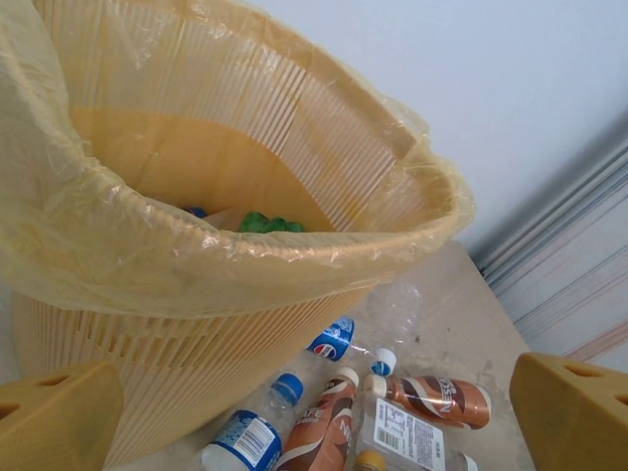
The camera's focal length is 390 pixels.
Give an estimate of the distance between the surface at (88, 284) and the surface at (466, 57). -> ~63.2 cm
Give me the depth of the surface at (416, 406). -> ~48.3 cm
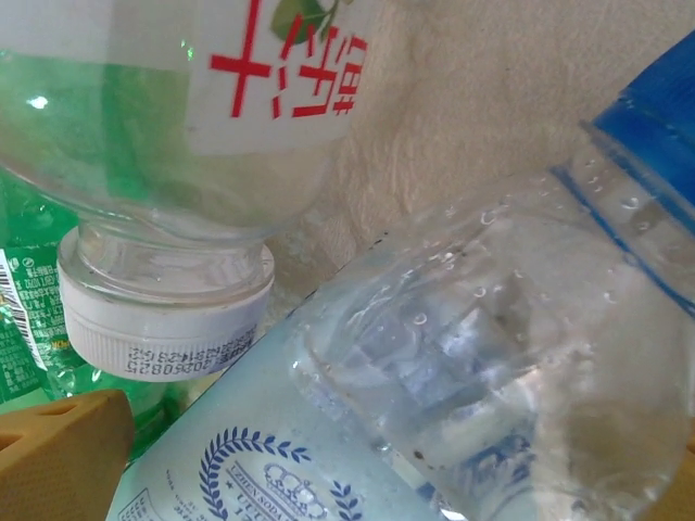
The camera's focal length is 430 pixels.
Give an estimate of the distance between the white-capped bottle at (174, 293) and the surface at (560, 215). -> ~7.7 cm
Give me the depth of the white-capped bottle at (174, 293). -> ~7.3 cm
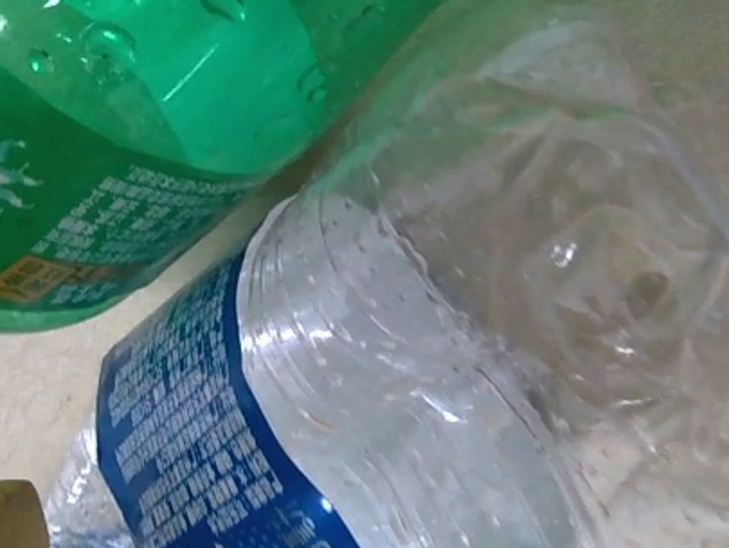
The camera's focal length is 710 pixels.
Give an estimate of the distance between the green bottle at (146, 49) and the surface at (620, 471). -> ~6.3 cm
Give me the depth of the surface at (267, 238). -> ~8.6 cm
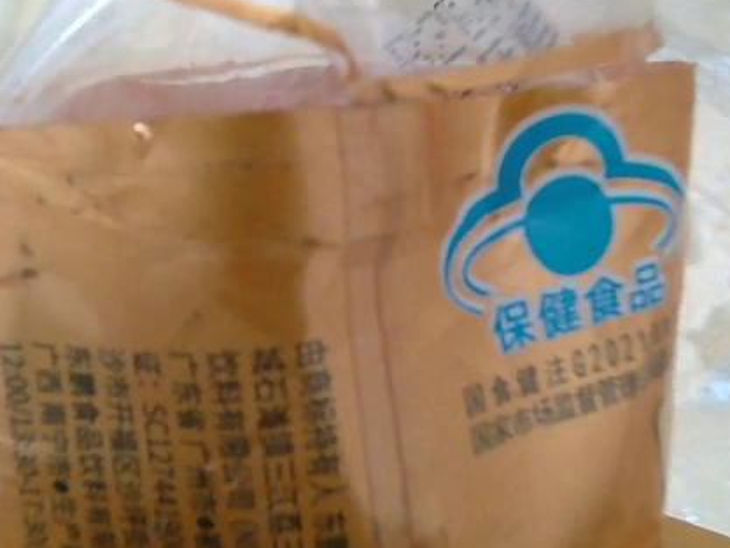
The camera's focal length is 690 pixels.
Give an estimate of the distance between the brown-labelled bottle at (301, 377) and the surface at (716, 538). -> ~5.7 cm
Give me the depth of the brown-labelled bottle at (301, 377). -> ~4.4 cm
